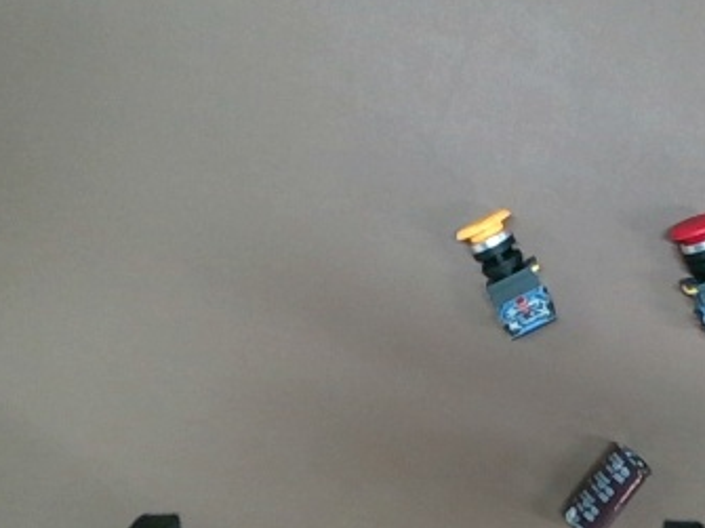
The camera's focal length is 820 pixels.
How far does the camera sit from the spot at column 657, row 484?
Answer: About 21.2 inches
I want to know how far the spot at column 228, row 232 is from the camera.
Answer: About 22.8 inches
checking depth order, the spot at column 114, row 484 or the spot at column 520, row 274 nearer the camera?
Answer: The spot at column 520, row 274
So is the spot at column 354, row 76 further from the camera than 30 inches, would you say? (yes/no)
Answer: No
what depth is the spot at column 339, row 360 at
Answer: About 22.6 inches
Please tell me the depth of the spot at column 131, row 278 as seen from the camera.
Answer: About 23.5 inches
What is the Euclidean distance between the spot at column 339, row 360 and the spot at column 114, row 484?
Answer: About 7.4 inches
